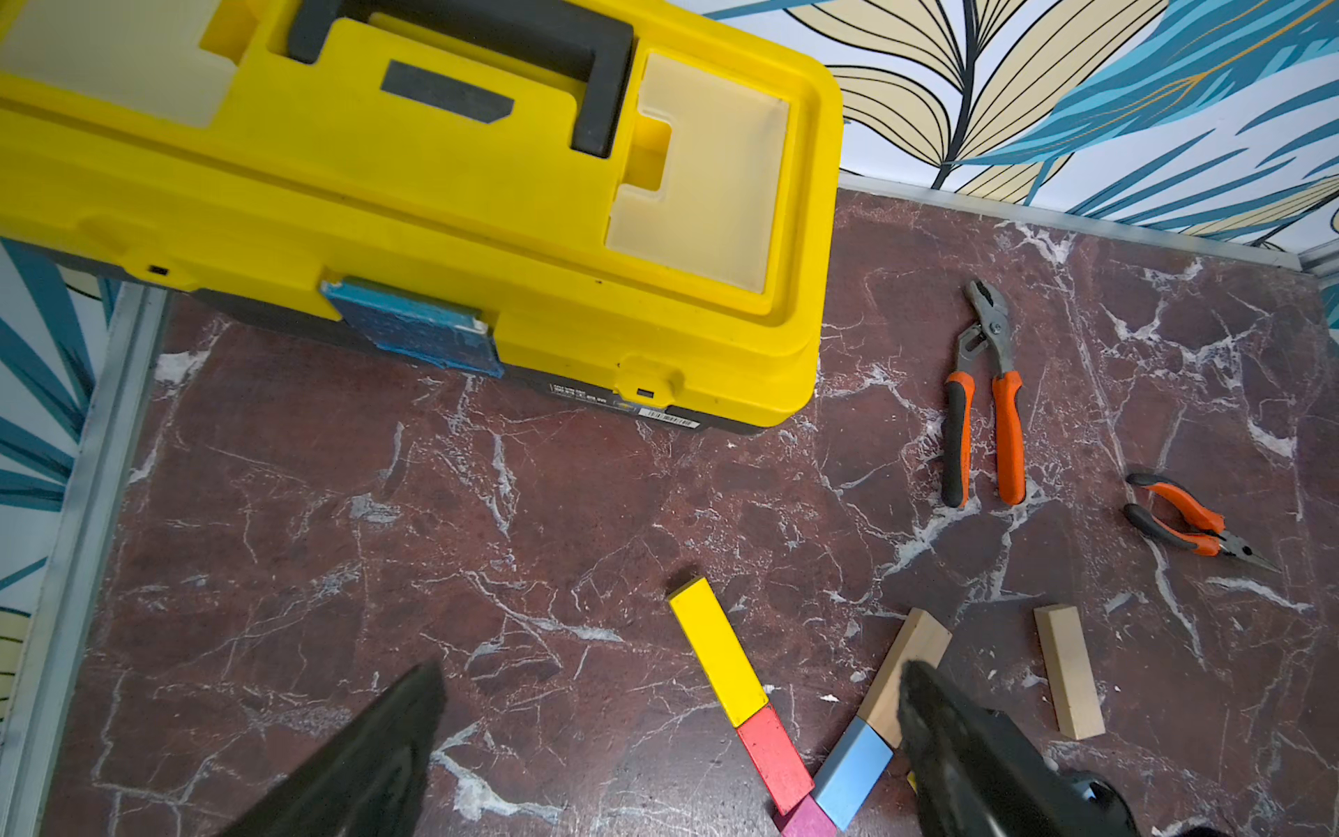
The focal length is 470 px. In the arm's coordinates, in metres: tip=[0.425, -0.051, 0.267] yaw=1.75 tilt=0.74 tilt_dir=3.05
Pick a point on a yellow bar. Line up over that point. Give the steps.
Yellow bar: pixel (713, 640)
Going straight down, the gripper lands at: (586, 581)
Gap right in the image ≈ 0.087 m
Gap up in the image ≈ -0.038 m
Image right, in the arm's axes = (cos(yaw), sin(yaw)) = (cos(1.75), sin(1.75)) = (-0.178, 0.984)
Image up, in the arm's axes = (-sin(yaw), cos(yaw)) = (-0.984, -0.178)
Move = gap right × image right + gap up × image up = 0.087 × (-0.178, 0.984) + (-0.038) × (-0.984, -0.178) = (0.022, 0.092) m
Goal = tip + move = (0.425, -0.051) + (0.022, 0.092) = (0.447, 0.041) m
Length of the move = √(0.022² + 0.092²) = 0.095 m
Lined up before moving (within 0.02 m)? 0.095 ≥ 0.02, so no
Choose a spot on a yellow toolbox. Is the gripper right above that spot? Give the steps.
Yellow toolbox: pixel (532, 190)
Going straight down, the gripper lands at: (586, 581)
Gap right in the image ≈ -0.038 m
Gap up in the image ≈ 0.152 m
Image right, in the arm's axes = (cos(yaw), sin(yaw)) = (cos(1.75), sin(1.75)) = (-0.178, 0.984)
Image up, in the arm's axes = (-sin(yaw), cos(yaw)) = (-0.984, -0.178)
Move = gap right × image right + gap up × image up = -0.038 × (-0.178, 0.984) + 0.152 × (-0.984, -0.178) = (-0.143, -0.064) m
Goal = tip + move = (0.425, -0.051) + (-0.143, -0.064) = (0.282, -0.115) m
Length of the move = √((-0.143)² + (-0.064)²) = 0.157 m
Lined up (within 0.02 m)? 0.157 ≥ 0.02, so no
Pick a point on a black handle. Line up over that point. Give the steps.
Black handle: pixel (560, 36)
Going straight down, the gripper lands at: (586, 581)
Gap right in the image ≈ -0.032 m
Gap up in the image ≈ 0.223 m
Image right, in the arm's axes = (cos(yaw), sin(yaw)) = (cos(1.75), sin(1.75)) = (-0.178, 0.984)
Image up, in the arm's axes = (-sin(yaw), cos(yaw)) = (-0.984, -0.178)
Move = gap right × image right + gap up × image up = -0.032 × (-0.178, 0.984) + 0.223 × (-0.984, -0.178) = (-0.214, -0.071) m
Goal = tip + move = (0.425, -0.051) + (-0.214, -0.071) = (0.211, -0.122) m
Length of the move = √((-0.214)² + (-0.071)²) = 0.225 m
Lined up before moving (within 0.02 m)? 0.225 ≥ 0.02, so no
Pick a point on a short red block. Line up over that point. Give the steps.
Short red block: pixel (788, 780)
Going straight down, the gripper lands at: (586, 581)
Gap right in the image ≈ 0.138 m
Gap up in the image ≈ -0.123 m
Image right, in the arm's axes = (cos(yaw), sin(yaw)) = (cos(1.75), sin(1.75)) = (-0.178, 0.984)
Image up, in the arm's axes = (-sin(yaw), cos(yaw)) = (-0.984, -0.178)
Move = gap right × image right + gap up × image up = 0.138 × (-0.178, 0.984) + (-0.123) × (-0.984, -0.178) = (0.096, 0.158) m
Goal = tip + move = (0.425, -0.051) + (0.096, 0.158) = (0.521, 0.107) m
Length of the move = √(0.096² + 0.158²) = 0.185 m
Lined up before moving (within 0.02 m)? 0.185 ≥ 0.02, so no
